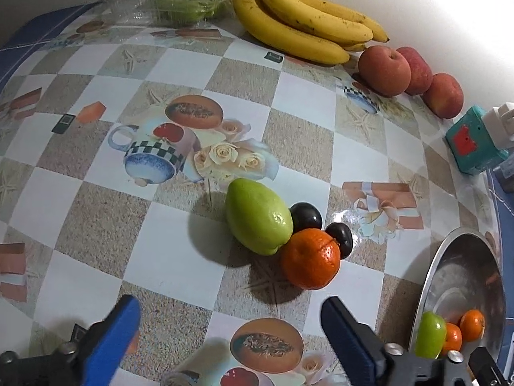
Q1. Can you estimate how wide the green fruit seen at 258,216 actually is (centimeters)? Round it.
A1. approx. 5cm

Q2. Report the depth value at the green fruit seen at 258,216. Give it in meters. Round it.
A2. approx. 0.14m

